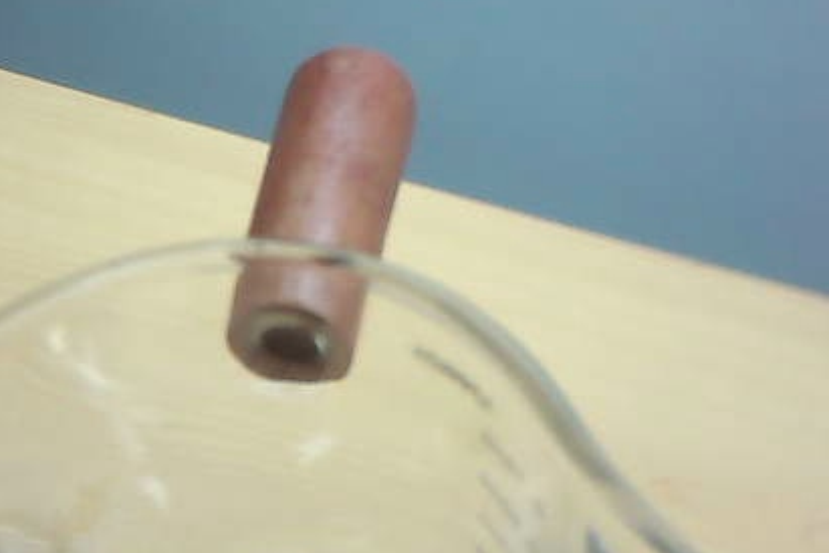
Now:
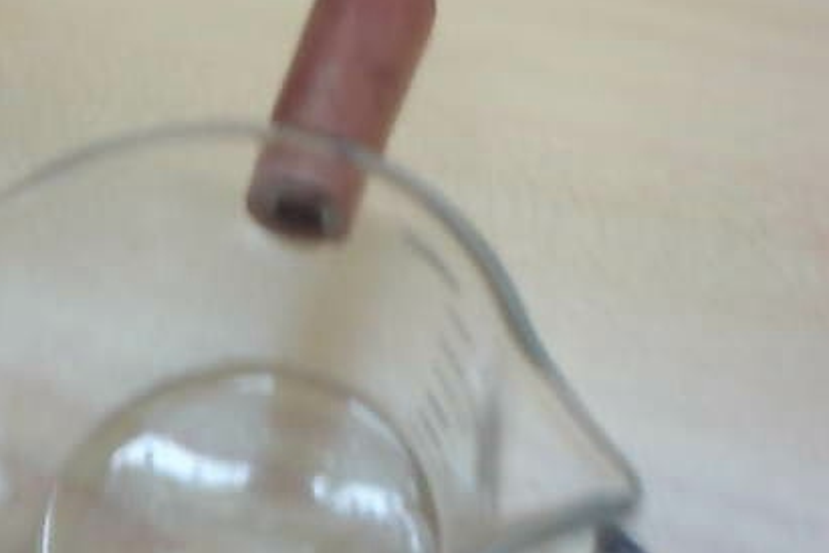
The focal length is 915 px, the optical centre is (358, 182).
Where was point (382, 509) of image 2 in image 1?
out of view
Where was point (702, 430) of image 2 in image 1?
out of view
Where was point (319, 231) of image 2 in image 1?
moved
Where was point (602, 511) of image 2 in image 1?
out of view
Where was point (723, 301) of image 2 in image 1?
out of view
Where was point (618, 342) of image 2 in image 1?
out of view
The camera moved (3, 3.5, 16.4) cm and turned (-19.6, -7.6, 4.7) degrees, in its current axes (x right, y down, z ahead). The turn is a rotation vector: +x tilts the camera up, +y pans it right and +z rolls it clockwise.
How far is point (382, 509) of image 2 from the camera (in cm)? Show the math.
Match in image 1: out of view, so can't triangulate
Estimated depth ~ 12.9 cm
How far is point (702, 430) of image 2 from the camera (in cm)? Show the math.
Match in image 1: out of view, so can't triangulate
Estimated depth ~ 14.0 cm
